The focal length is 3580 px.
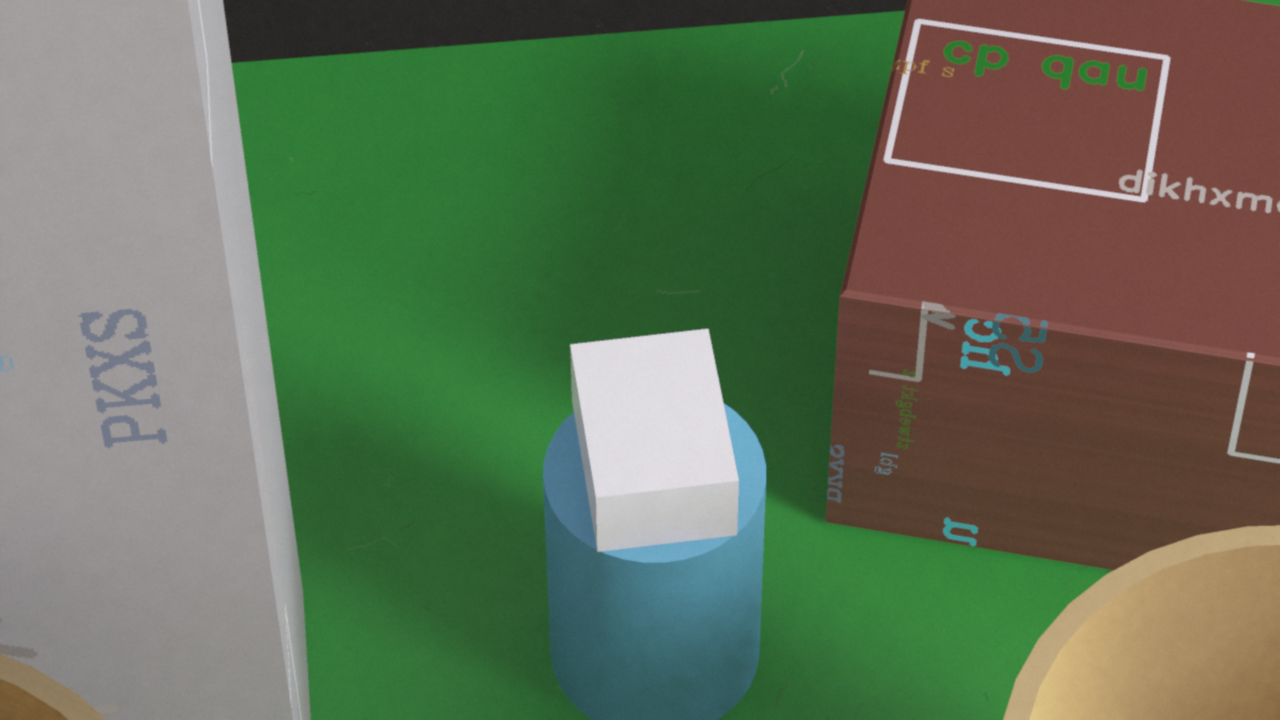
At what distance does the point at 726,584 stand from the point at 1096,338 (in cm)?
6.2

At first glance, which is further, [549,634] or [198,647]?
[549,634]

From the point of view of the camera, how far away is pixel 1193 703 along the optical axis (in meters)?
0.465

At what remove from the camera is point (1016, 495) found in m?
0.530

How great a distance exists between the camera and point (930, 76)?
1.735 feet

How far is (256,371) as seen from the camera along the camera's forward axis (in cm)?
44.3

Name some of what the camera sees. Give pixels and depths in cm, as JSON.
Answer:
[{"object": "cylinder", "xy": [653, 600], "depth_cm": 49.5}]

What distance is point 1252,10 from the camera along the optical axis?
0.537m

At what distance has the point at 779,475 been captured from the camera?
0.552 m

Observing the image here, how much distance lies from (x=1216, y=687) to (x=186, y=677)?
0.133 m

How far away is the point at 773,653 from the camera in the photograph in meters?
0.532

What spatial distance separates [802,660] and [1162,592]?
9.4 cm

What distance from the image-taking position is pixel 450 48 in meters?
0.609

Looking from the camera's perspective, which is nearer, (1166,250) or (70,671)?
(70,671)

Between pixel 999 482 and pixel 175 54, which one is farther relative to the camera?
pixel 999 482

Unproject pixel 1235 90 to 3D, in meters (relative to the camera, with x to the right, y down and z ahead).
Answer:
(0.088, -0.040, 0.527)

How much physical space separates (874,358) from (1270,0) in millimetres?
141

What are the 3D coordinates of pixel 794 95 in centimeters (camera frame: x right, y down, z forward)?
(2.6, -4.5, 60.2)
